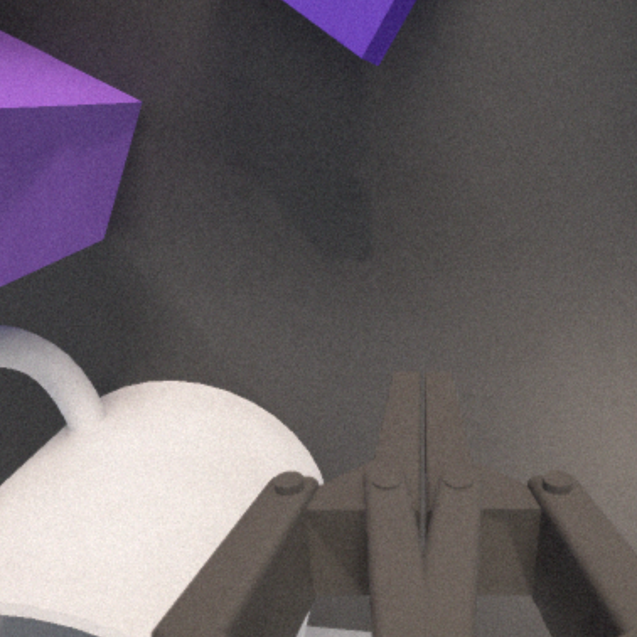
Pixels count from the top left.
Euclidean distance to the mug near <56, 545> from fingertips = 79mm.
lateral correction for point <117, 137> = Left 75mm.
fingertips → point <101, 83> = 113mm.
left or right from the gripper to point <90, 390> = Left.
